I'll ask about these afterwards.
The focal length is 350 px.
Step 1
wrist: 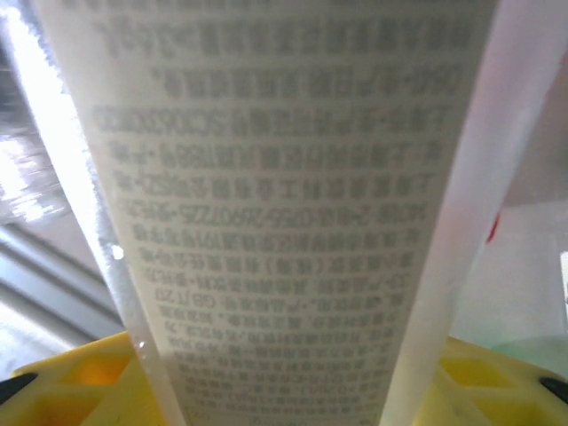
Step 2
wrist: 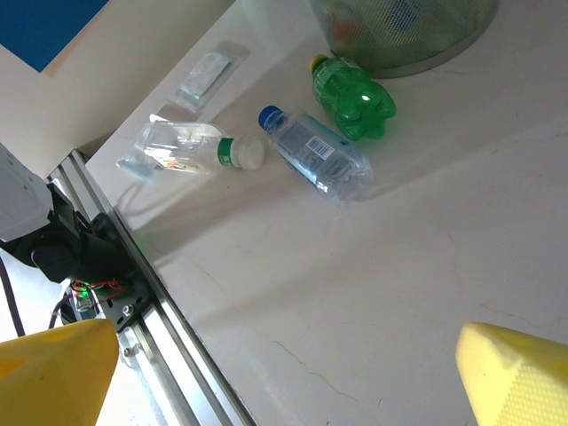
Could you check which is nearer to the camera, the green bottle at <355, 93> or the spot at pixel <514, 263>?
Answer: the spot at pixel <514, 263>
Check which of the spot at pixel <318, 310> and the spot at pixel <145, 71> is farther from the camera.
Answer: the spot at pixel <145, 71>
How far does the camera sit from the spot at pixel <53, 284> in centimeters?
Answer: 54.7 cm
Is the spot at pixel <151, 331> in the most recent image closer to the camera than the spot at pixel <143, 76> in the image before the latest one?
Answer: no
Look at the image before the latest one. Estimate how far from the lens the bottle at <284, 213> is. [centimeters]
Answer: 3.9 cm
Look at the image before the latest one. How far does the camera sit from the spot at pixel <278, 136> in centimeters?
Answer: 3.5 cm
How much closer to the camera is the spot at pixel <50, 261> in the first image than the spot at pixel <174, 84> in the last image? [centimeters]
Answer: 40.8 cm
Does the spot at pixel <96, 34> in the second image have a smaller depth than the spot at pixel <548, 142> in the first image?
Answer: no
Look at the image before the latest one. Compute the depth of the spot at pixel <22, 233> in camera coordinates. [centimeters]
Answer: 21.0 cm
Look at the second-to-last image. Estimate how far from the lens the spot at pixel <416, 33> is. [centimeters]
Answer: 2.9 cm
